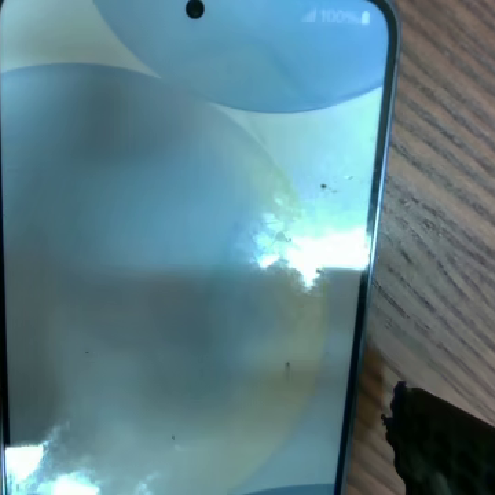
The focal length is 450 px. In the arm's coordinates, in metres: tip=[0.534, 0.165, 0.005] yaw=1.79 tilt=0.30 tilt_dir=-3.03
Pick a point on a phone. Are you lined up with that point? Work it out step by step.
Phone: pixel (190, 112)
Where the gripper would land: (179, 403)
Error right in the picture ≈ 0.001 m
Error up in the picture ≈ 0.060 m
Picture right, in the arm's axes = (cos(yaw), sin(yaw)) = (cos(1.79), sin(1.79)) = (-0.217, 0.976)
Picture up, in the arm's axes = (-sin(yaw), cos(yaw)) = (-0.976, -0.217)
Move = error right · picture right + error up · picture up = 0.001 · (-0.217, 0.976) + 0.060 · (-0.976, -0.217) = (-0.059, -0.012) m
Goal = tip + move = (0.534, 0.165) + (-0.059, -0.012) = (0.475, 0.153) m
Length of the move = √((-0.059)² + (-0.012)²) = 0.060 m
Lined up (within 0.02 m)? 0.060 ≥ 0.02, so no
